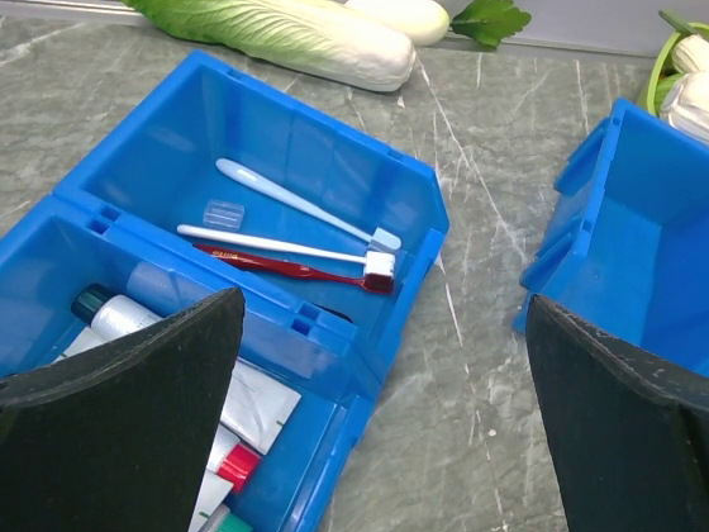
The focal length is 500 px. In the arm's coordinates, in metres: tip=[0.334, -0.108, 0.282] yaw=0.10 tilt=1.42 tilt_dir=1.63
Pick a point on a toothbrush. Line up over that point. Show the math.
Toothbrush: pixel (384, 241)
Spot straight below the gripper: (299, 442)
Gap right in the picture: about 0.052 m
Gap up in the picture: about 0.169 m
Picture right, in the arm's axes = (cos(yaw), sin(yaw)) = (cos(0.10), sin(0.10)) = (0.995, 0.100)
Picture up, in the arm's axes = (-sin(yaw), cos(yaw)) = (-0.100, 0.995)
Move = gap right * picture right + gap up * picture up = 0.052 * (0.995, 0.100) + 0.169 * (-0.100, 0.995) = (0.035, 0.173) m
Goal = tip + move = (0.334, -0.108) + (0.035, 0.173) = (0.369, 0.065) m
Length of the move = sqrt(0.035^2 + 0.173^2) = 0.177 m
Lined up to begin with (within 0.02 m)? 0.177 >= 0.02, so no
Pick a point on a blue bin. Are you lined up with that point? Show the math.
Blue bin: pixel (103, 229)
Spot straight below the gripper: (299, 442)
Gap right in the picture: about -0.140 m
Gap up in the picture: about 0.095 m
Picture right, in the arm's axes = (cos(yaw), sin(yaw)) = (cos(0.10), sin(0.10)) = (0.995, 0.100)
Picture up, in the arm's axes = (-sin(yaw), cos(yaw)) = (-0.100, 0.995)
Move = gap right * picture right + gap up * picture up = -0.140 * (0.995, 0.100) + 0.095 * (-0.100, 0.995) = (-0.149, 0.081) m
Goal = tip + move = (0.334, -0.108) + (-0.149, 0.081) = (0.185, -0.027) m
Length of the move = sqrt((-0.149)^2 + 0.081^2) = 0.170 m
Lined up (within 0.02 m)? 0.170 >= 0.02, so no
